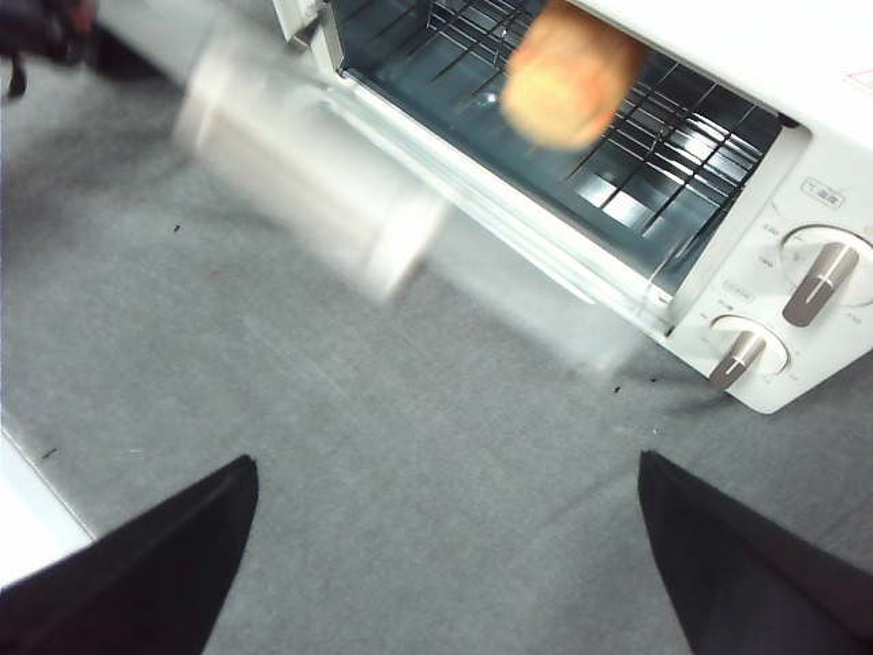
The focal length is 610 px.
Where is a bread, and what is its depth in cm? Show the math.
Location: (574, 67)
Endpoints: (516, 52), (617, 110)
Size in the image = sqrt((617 - 516)^2 + (110 - 52)^2) = 116 px
Actual size ≈ 5.3 cm
Depth = focal length * actual size / size in the image = 610 * 5.3 / 116 = 27.9 cm
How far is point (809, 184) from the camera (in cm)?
20.3
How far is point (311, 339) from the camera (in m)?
0.384
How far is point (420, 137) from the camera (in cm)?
38.6
